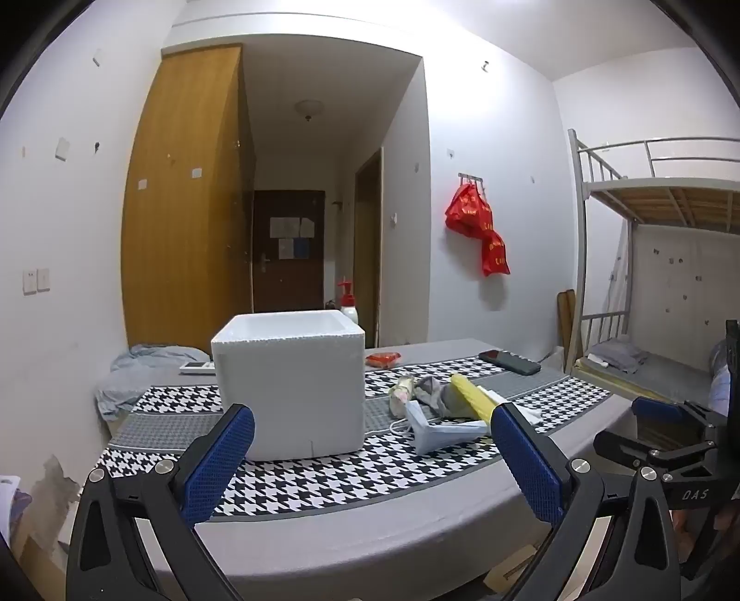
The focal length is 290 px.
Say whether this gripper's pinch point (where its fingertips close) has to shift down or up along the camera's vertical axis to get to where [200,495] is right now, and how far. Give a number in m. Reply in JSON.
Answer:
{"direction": "down", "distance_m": 0.018}

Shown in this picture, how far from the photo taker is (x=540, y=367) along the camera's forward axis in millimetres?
616

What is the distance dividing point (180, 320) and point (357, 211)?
2.238m

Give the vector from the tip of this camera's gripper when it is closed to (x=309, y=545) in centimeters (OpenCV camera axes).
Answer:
(-5.7, 17.0, 6.6)

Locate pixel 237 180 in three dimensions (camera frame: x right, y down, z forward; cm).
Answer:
(-118.6, -124.1, 207.4)

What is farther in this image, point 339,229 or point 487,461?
point 339,229

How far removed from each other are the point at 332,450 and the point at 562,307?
8.199 ft

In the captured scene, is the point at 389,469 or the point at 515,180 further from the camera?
the point at 515,180

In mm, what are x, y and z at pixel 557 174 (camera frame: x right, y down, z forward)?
(1666, -1322, 1908)

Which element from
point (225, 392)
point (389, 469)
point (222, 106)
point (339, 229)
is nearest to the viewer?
point (225, 392)

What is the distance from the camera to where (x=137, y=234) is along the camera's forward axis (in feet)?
3.783

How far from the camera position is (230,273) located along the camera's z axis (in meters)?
2.086

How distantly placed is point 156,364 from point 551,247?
288.4 centimetres

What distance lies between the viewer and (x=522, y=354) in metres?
2.074

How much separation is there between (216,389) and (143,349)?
123.8cm

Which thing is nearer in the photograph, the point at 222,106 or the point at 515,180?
the point at 222,106

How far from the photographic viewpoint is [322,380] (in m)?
0.314

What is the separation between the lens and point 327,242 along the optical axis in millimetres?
4030

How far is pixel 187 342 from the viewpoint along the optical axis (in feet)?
4.545

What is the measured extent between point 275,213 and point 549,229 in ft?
11.312

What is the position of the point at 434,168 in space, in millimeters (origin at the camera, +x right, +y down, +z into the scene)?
(386, -941, 1544)

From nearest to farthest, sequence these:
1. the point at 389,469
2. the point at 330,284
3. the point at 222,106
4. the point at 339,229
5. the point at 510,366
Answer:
the point at 389,469 → the point at 510,366 → the point at 222,106 → the point at 339,229 → the point at 330,284

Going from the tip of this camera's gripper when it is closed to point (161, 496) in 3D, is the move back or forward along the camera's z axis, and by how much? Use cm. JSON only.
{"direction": "back", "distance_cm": 8.1}

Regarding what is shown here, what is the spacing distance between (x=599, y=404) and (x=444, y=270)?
136.4cm

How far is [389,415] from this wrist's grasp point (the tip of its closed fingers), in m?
0.340

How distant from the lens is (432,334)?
1749 mm

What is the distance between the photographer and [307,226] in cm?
389.1
